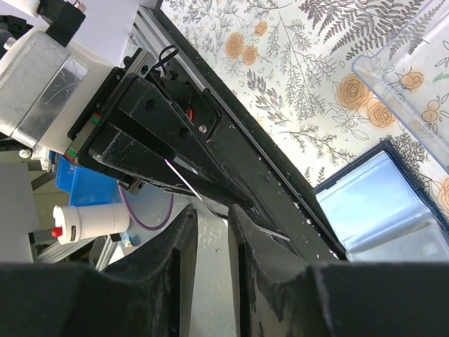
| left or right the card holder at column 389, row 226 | Right |
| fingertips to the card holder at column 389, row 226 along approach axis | 72 millimeters |
